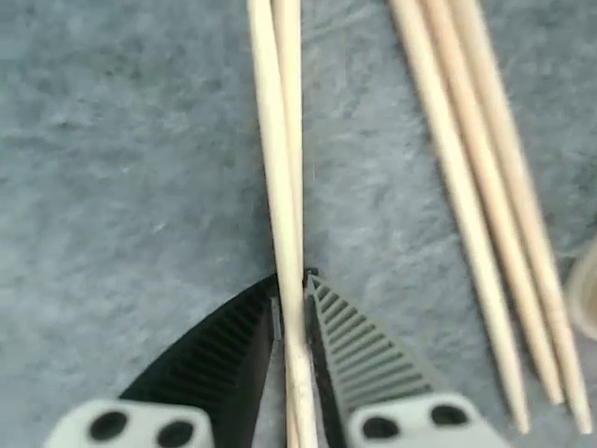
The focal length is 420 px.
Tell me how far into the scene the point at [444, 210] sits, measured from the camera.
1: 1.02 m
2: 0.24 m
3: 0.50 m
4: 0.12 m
4: 0.12 m
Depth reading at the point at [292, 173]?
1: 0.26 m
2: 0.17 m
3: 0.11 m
3: 0.11 m
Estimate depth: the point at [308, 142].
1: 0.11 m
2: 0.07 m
1: 0.11 m
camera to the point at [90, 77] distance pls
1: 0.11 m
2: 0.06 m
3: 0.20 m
1: 0.11 m
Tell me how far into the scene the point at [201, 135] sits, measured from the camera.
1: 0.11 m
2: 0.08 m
1: 0.11 m
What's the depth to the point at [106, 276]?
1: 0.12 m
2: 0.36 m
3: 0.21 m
1: 0.12 m
